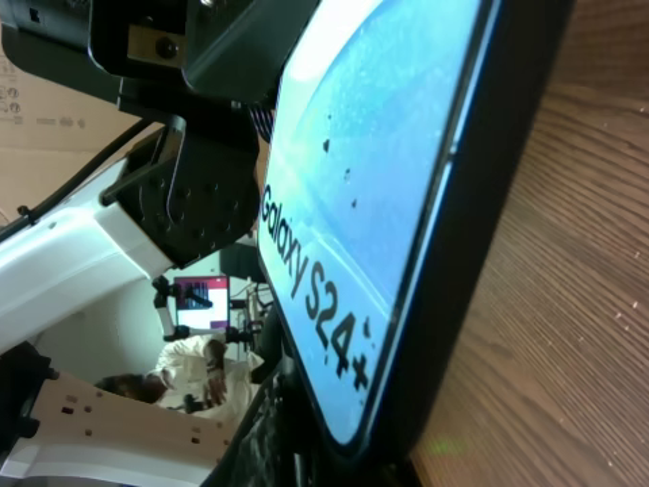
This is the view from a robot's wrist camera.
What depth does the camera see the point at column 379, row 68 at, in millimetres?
~54 mm
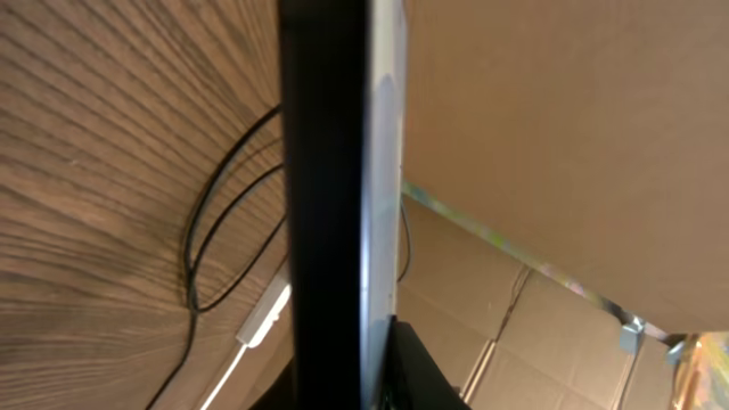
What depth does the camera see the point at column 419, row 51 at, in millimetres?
~520 mm
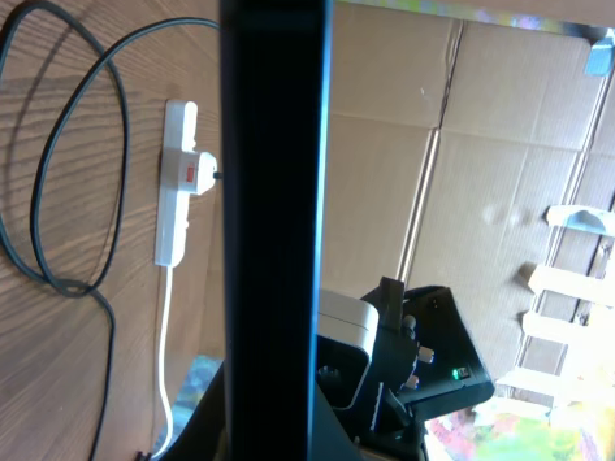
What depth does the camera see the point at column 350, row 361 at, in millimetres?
~155 mm
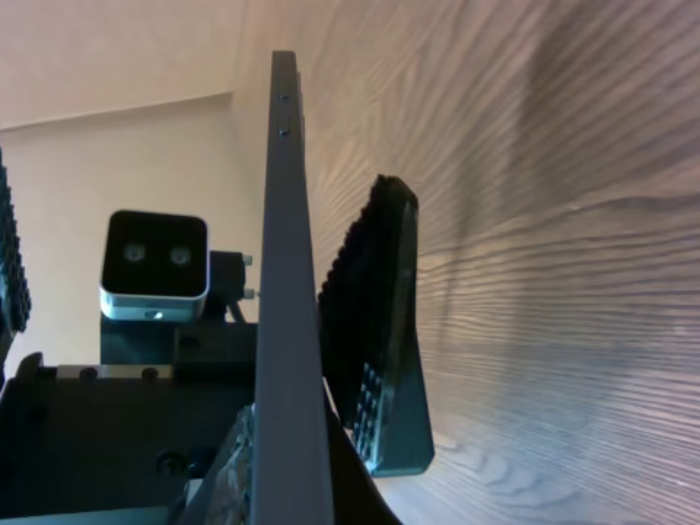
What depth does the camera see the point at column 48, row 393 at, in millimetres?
~132 mm
